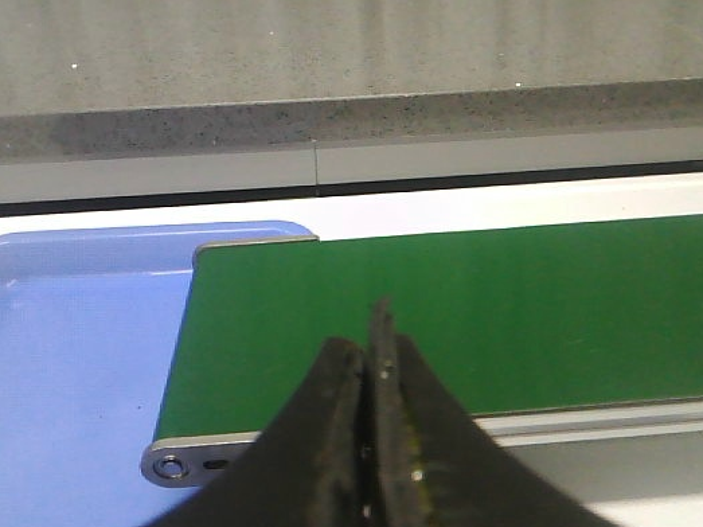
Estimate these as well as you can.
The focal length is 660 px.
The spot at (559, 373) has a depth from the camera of 32.0 cm.
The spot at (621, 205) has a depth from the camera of 56.2 cm.
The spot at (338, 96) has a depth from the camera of 54.3 cm.
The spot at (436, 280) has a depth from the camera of 38.3 cm.
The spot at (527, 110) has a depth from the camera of 55.7 cm.
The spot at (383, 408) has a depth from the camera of 9.2 cm.
